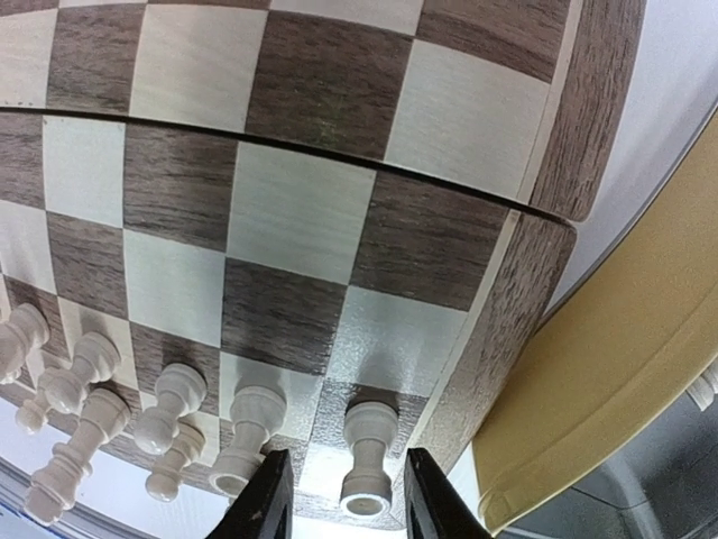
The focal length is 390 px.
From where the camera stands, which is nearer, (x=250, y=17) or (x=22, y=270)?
(x=250, y=17)

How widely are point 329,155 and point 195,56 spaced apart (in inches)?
1.49

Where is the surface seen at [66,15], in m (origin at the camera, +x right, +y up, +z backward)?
(-0.073, 0.066, -0.065)

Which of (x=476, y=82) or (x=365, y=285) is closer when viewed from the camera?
(x=476, y=82)

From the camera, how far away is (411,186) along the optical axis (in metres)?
0.081

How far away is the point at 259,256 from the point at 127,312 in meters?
0.049

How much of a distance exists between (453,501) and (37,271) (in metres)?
0.136

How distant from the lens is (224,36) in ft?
0.227

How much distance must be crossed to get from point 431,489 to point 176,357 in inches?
3.17

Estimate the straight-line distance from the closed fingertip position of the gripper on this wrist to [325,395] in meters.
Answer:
0.022

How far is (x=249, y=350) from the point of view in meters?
0.103

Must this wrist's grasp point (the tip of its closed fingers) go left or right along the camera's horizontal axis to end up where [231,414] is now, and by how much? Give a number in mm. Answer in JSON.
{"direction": "left", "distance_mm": 34}

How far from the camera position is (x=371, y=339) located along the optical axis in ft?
0.322

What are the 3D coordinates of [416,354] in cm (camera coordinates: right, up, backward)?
(1.7, -2.2, -9.9)

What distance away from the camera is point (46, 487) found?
7.8 cm

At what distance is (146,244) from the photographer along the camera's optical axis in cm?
9.1

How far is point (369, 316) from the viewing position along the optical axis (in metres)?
0.095

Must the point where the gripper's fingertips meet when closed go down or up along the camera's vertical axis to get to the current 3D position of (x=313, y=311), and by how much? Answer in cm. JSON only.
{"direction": "up", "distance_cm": 4.2}

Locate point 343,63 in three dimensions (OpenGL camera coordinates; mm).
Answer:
(-1, 42, -71)

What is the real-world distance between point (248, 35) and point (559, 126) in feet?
0.228

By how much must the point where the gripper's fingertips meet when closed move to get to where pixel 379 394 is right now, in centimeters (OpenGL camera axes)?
(0.9, 1.6, -1.3)

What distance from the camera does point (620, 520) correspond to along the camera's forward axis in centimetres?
15.4

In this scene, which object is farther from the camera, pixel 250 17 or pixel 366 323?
pixel 366 323

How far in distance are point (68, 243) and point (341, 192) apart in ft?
0.270

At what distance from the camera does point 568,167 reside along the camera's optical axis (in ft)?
0.249
